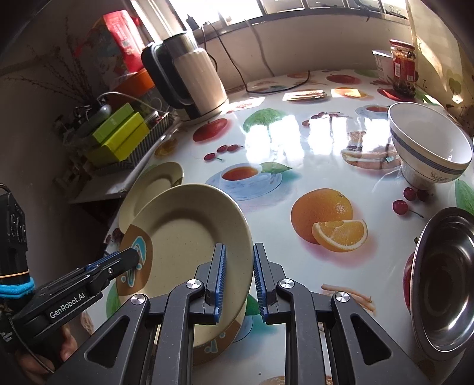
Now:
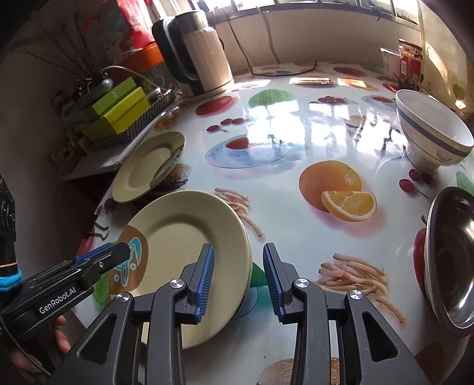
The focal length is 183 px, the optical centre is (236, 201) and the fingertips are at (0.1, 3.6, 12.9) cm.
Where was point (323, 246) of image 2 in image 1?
[312, 278]
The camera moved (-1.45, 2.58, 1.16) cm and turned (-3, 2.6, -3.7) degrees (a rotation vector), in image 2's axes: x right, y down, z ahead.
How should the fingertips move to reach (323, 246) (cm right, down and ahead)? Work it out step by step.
Same point in image 1: (312, 278)
Lens distortion: large, but it mostly cancels out here
With the camera's turn undone = (312, 278) rotated by (3, -2.6, 3.7) degrees = (296, 270)
Parallax in x = 296 - 323 = -27 px
Pixels from centre = 296 - 236 = 60 px
Depth = (focal length × move right - pixels from centre × move ahead) / parallax = (183 × (-1.45) - 60 × 1.16) / (-27) = (-265.35 - 69.6) / (-27) = -334.95 / (-27) = 12.4 cm
Right of the camera ≈ 6.6 cm
Down from the camera ≈ 3.5 cm
From the fingertips = (right, down, depth) - fingertips = (6.6, 3.5, 12.4) - (0.1, 3.6, 12.9) = (6.5, -0.1, -0.5) cm
Between the fingers? no
